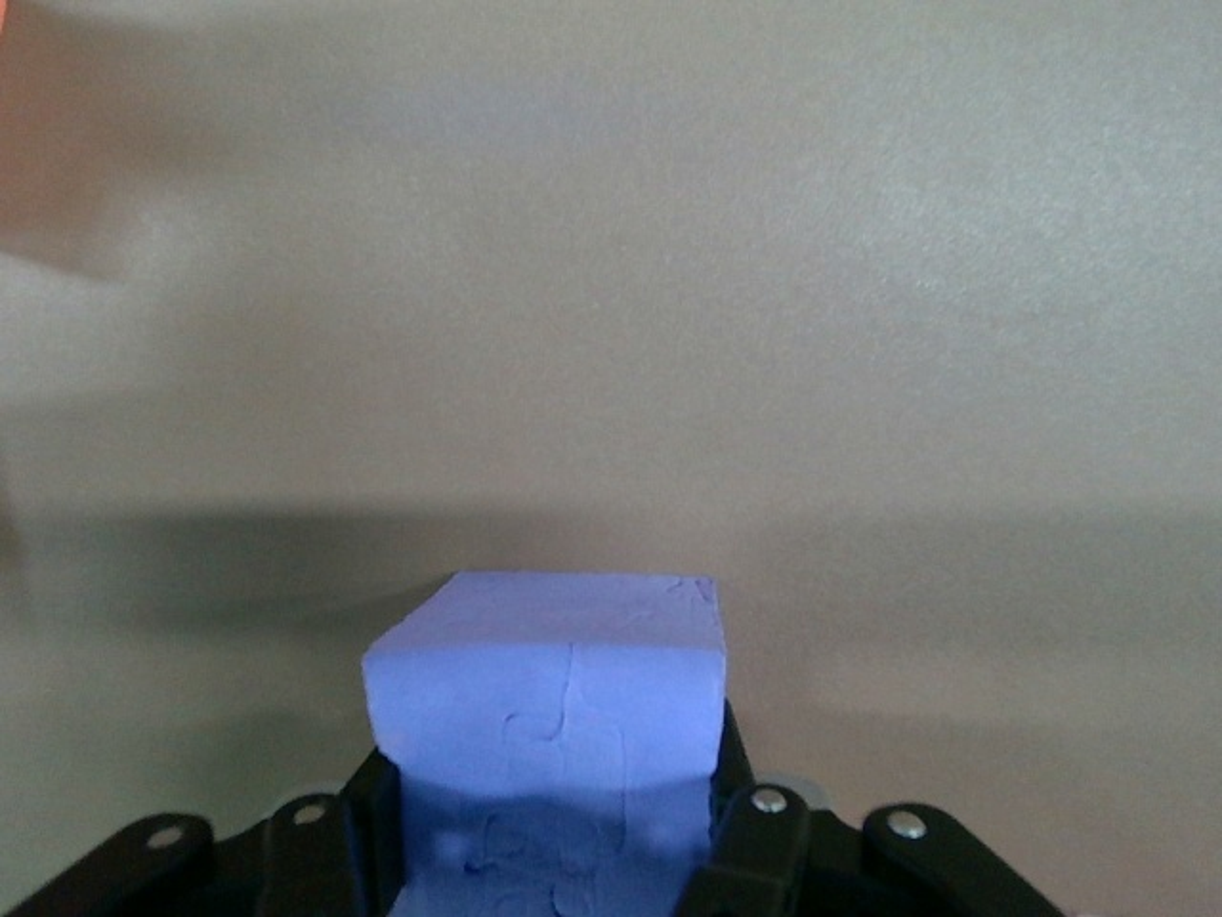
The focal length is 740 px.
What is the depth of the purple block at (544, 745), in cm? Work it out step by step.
Real size ≈ 5.7 cm
Opposite edges: (379, 745), (718, 745)
Size in pixels = 718 - 379 = 339 px
Distance = focal length * real size / size in pixels = 740 * 5.7 / 339 = 12.4 cm
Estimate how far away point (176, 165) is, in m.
0.18
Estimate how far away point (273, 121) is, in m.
0.18
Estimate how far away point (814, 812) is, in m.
0.12
